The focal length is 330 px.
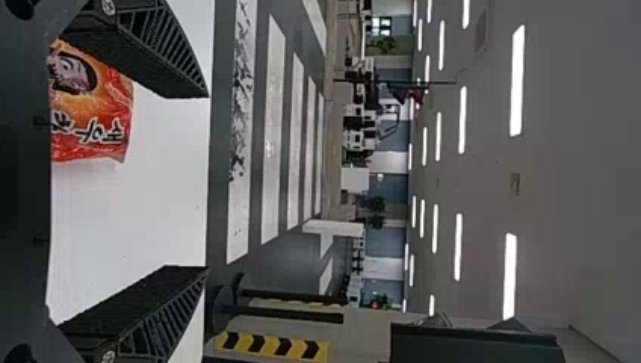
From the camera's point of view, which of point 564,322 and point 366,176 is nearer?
point 564,322

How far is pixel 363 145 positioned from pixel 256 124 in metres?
6.96

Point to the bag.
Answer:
(97,114)

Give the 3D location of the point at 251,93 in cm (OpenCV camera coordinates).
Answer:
(-63.1, -74.4, 280.2)

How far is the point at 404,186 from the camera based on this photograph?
12.38 metres

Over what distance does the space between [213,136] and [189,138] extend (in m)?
1.71

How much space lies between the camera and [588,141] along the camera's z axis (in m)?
2.52

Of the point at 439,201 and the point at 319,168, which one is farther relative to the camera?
the point at 439,201

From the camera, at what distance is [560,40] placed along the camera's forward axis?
9.817 ft

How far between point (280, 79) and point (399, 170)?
9190 millimetres

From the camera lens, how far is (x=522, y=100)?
3.73 m

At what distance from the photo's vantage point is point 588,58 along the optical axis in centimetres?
256.9

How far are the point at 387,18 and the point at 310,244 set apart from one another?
366.55 inches

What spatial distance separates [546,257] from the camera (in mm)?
3053

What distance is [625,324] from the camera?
2098mm

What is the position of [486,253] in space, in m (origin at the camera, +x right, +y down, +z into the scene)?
(2.324, 1.063, 4.738)

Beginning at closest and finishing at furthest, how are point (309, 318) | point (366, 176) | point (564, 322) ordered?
point (309, 318) < point (564, 322) < point (366, 176)

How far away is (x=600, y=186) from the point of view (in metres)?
2.37
